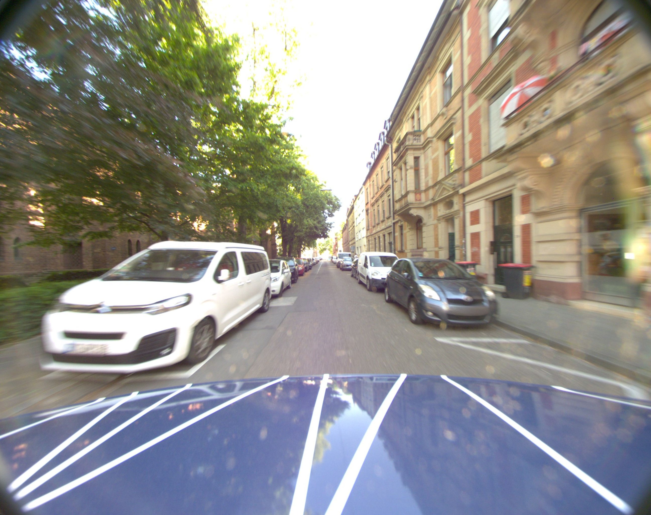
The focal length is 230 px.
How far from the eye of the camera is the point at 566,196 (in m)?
5.77

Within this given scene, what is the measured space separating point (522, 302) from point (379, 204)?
20.9 meters

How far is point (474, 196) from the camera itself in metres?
9.40

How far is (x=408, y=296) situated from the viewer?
17.7 ft

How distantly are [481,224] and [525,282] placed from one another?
331 centimetres

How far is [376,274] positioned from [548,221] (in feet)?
17.9

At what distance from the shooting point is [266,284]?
670 centimetres

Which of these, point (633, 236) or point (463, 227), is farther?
point (463, 227)

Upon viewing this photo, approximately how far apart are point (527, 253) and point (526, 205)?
4.81 feet

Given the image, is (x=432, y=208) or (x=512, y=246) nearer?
(x=512, y=246)

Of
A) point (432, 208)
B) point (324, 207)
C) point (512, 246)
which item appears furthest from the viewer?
point (324, 207)

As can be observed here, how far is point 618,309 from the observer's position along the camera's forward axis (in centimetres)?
511

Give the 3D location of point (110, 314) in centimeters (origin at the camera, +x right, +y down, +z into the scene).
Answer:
(-268, 68, 284)

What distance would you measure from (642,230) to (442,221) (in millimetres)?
7657

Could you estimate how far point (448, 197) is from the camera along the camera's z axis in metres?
11.2

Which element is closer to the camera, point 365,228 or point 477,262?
point 477,262

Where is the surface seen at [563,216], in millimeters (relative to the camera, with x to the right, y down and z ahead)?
(6019, -1099, 5804)

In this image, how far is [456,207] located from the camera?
10.8m

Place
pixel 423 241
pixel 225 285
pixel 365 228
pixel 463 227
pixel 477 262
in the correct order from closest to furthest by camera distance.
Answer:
pixel 225 285 < pixel 477 262 < pixel 463 227 < pixel 423 241 < pixel 365 228

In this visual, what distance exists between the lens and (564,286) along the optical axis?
581cm

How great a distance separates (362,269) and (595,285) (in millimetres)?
7600

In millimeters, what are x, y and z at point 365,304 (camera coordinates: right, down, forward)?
(1340, 1552, 8025)

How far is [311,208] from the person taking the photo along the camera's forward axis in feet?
72.9
